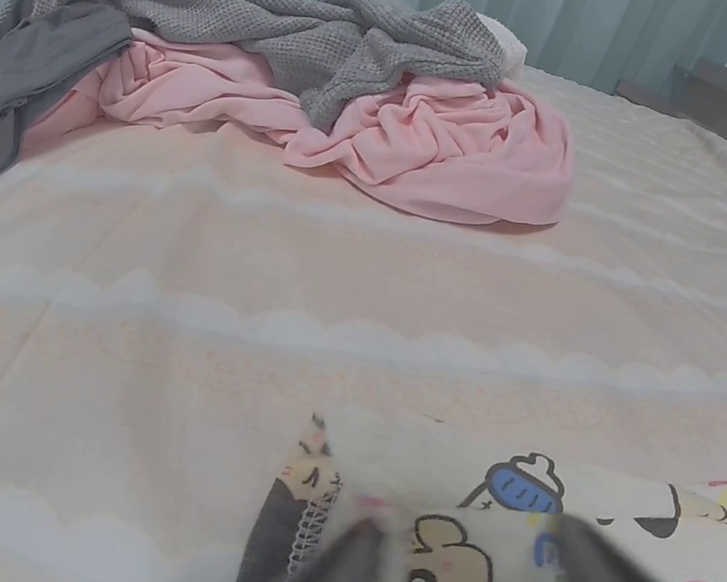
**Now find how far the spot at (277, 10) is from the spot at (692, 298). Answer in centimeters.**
about 31.5 centimeters

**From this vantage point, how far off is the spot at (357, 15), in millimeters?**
about 216 millimeters

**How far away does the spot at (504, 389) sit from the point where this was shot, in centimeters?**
about 12.3 centimeters

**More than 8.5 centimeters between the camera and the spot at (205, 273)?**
yes

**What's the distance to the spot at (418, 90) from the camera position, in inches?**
about 7.3 inches

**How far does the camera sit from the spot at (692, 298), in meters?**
about 0.187 meters

